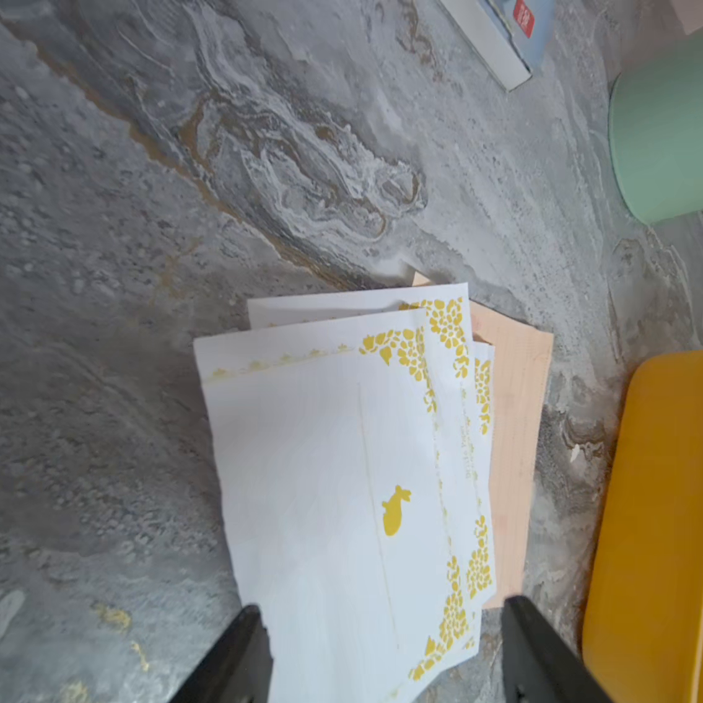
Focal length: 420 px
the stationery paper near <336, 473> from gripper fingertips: 2.3 inches
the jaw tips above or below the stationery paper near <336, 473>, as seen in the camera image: below
